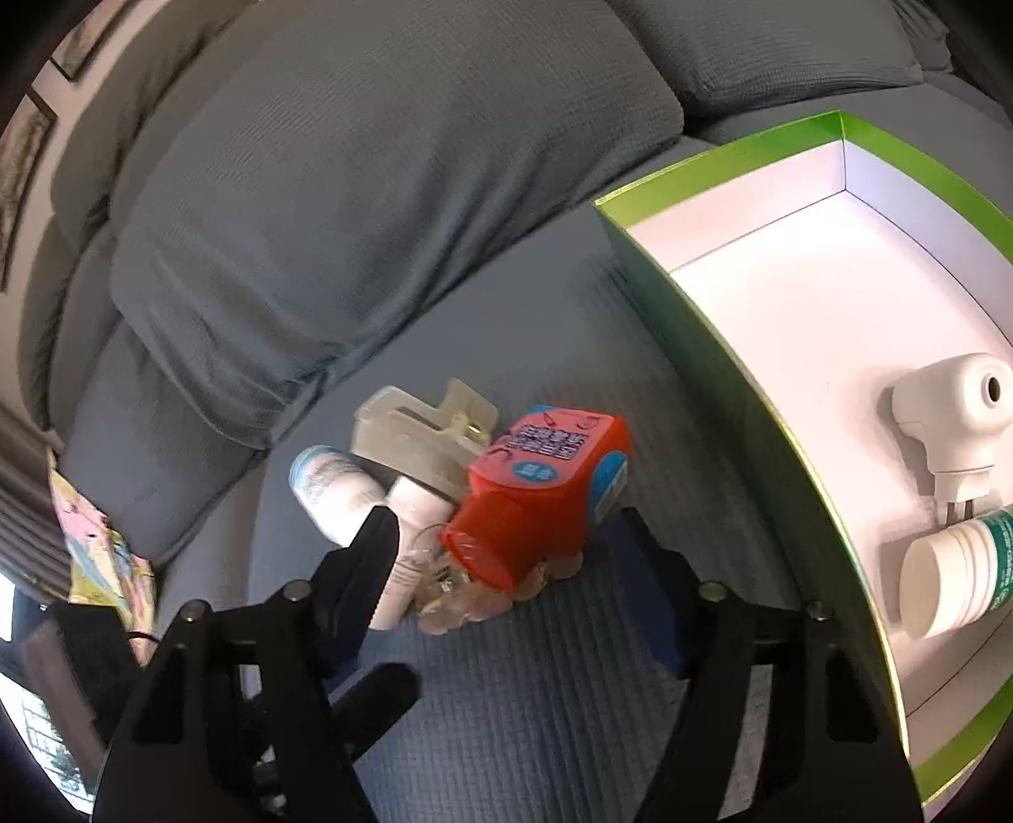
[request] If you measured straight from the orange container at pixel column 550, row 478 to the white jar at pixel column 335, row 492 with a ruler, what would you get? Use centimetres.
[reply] Best guess: 15.2 centimetres.
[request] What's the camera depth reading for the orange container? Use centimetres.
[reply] Roughly 13.8 centimetres.
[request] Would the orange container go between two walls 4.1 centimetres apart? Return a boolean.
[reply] false
